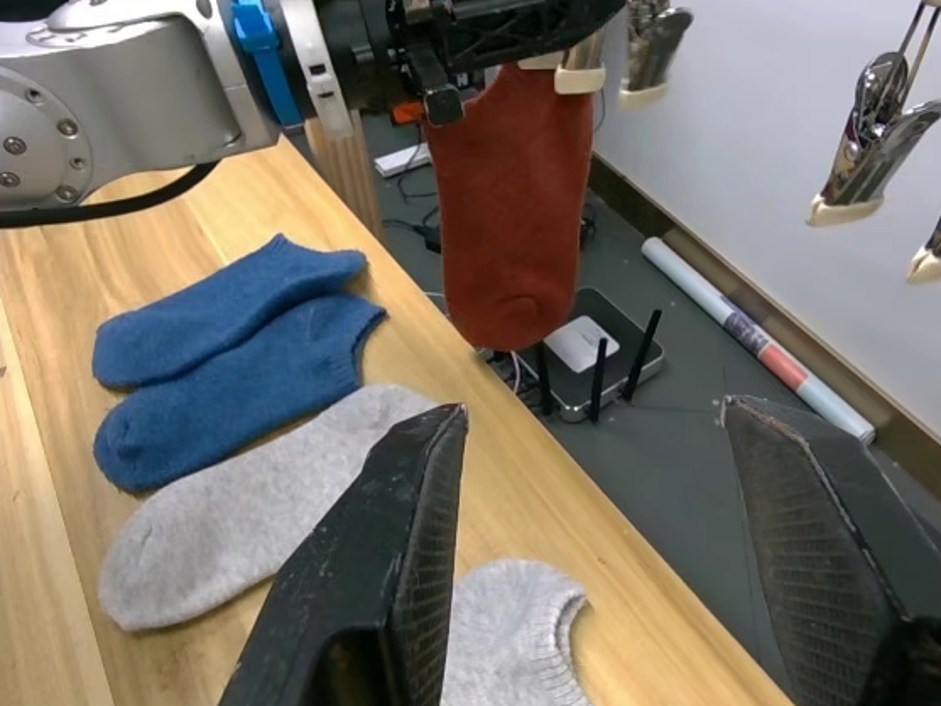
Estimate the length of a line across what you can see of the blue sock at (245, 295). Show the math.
Actual span ≈ 17.1 cm
Endpoints: (93, 372), (334, 251)
Apparent span = √((334 − 93)² + (372 − 251)²) = 270 px
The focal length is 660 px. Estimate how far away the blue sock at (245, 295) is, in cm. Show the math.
Depth = focal length × actual span ÷ apparent span = 660 × 17.1 ÷ 270 = 41.8 cm
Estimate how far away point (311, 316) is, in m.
0.44
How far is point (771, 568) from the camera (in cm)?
8.7
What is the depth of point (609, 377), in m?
1.17
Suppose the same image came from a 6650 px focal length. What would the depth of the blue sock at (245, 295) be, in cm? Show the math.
Depth = focal length × actual span ÷ apparent span = 6650 × 17.1 ÷ 270 = 421.2 cm
